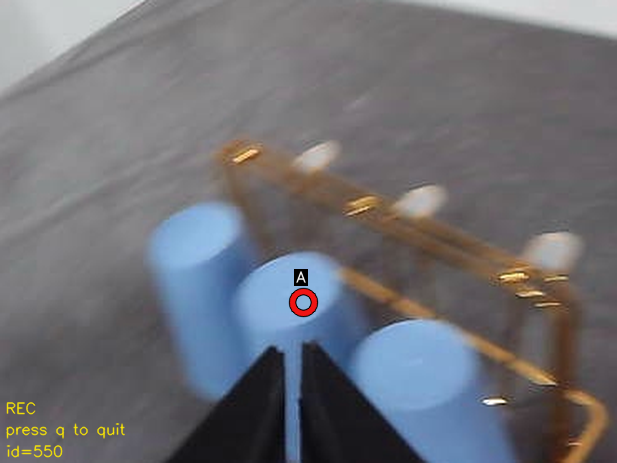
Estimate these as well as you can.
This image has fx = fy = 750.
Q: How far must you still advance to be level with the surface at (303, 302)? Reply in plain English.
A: 24.1 centimetres ahead.
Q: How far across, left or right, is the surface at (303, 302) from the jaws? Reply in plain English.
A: Close to 0.7 centimetres to the right.
